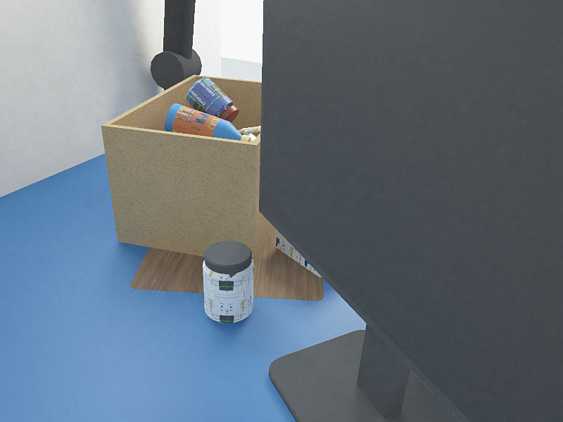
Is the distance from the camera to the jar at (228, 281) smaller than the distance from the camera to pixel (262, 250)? yes
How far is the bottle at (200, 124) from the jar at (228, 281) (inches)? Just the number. 12.8
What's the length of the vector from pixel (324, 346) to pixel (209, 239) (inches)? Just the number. 11.2
